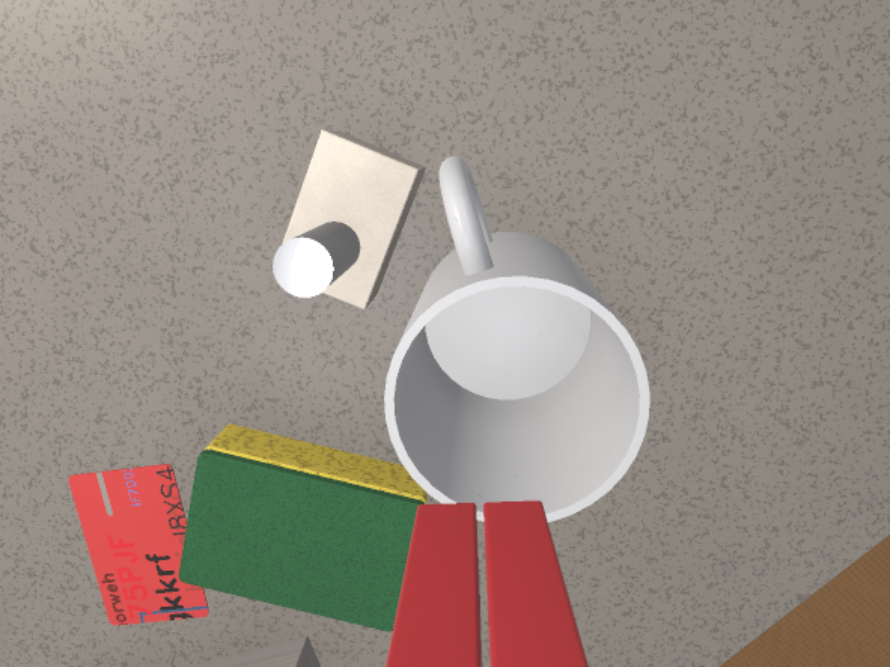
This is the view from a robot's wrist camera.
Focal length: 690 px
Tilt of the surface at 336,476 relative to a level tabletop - 89°
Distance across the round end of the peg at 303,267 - 2 centimeters
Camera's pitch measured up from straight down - 16°
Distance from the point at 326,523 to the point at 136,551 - 12 centimeters
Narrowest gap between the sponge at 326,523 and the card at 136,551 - 1 centimeter
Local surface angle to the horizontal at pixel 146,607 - 0°
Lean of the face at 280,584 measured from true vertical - 90°
